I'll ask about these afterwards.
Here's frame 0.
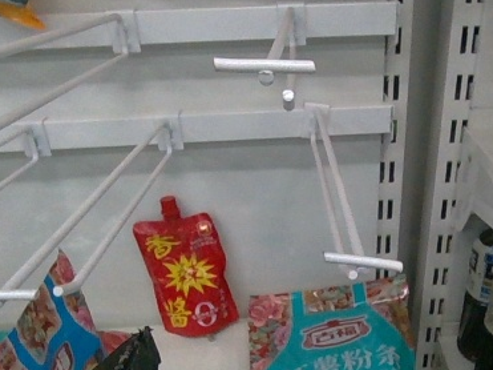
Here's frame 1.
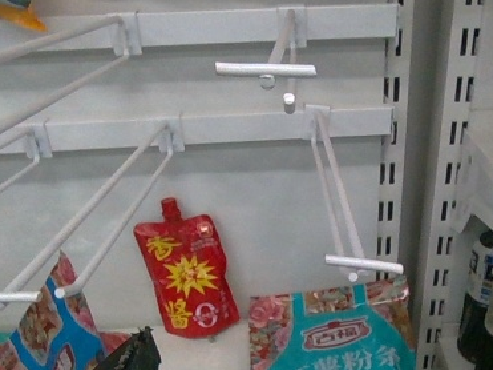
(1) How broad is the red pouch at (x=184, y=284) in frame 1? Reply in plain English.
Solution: Measured across, the red pouch at (x=184, y=284) in frame 1 comes to 9.2 cm.
